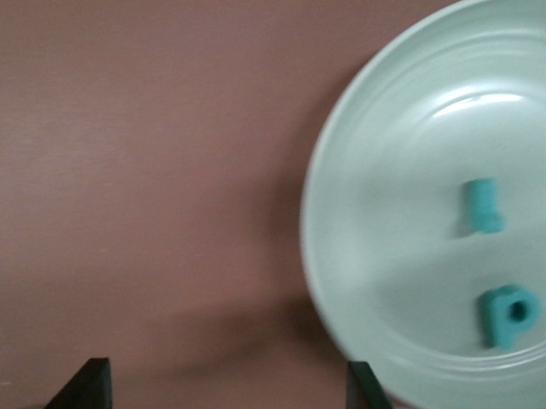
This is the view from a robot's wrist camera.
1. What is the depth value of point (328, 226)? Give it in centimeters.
19.1 cm.
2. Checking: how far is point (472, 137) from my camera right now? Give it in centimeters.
20.2 cm.
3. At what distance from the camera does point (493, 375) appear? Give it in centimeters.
20.8 cm.
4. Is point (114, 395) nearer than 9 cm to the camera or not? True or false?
False.
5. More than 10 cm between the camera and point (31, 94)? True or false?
True.
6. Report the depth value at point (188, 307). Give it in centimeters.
20.9 cm.
